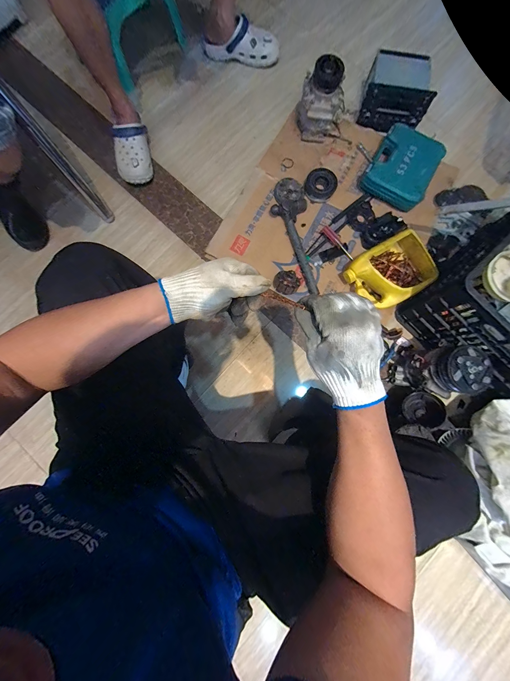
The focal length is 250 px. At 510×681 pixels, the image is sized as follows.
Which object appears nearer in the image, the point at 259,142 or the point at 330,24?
the point at 259,142

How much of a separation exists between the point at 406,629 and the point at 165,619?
0.26 metres

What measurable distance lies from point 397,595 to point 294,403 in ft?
1.67

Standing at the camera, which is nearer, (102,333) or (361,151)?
(102,333)

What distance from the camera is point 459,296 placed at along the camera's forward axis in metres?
0.57

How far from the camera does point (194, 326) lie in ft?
2.56

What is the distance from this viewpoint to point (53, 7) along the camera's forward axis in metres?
0.60

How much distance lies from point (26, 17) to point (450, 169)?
165.1 cm

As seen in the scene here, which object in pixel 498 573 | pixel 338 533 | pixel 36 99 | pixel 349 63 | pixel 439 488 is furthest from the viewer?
pixel 349 63

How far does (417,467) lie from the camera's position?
0.33 metres

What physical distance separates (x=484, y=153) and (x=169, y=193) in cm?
115.3

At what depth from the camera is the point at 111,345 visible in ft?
1.04

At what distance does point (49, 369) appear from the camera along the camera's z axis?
11.65 inches

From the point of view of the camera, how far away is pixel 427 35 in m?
1.00

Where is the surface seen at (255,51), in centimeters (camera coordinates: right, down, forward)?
(0.2, -109.6, 94.4)

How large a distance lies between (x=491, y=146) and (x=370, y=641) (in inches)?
55.90

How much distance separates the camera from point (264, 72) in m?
0.97

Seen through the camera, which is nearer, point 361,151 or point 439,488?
point 439,488

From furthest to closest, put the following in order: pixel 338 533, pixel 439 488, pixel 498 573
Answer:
pixel 498 573
pixel 439 488
pixel 338 533

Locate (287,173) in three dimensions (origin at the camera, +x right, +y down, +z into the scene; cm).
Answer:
(11.5, -59.2, 88.1)

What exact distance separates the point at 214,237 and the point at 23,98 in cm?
74.7

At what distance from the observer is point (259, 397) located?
77.3 centimetres

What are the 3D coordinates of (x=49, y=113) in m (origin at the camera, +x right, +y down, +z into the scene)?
(-0.717, -0.789, 0.864)
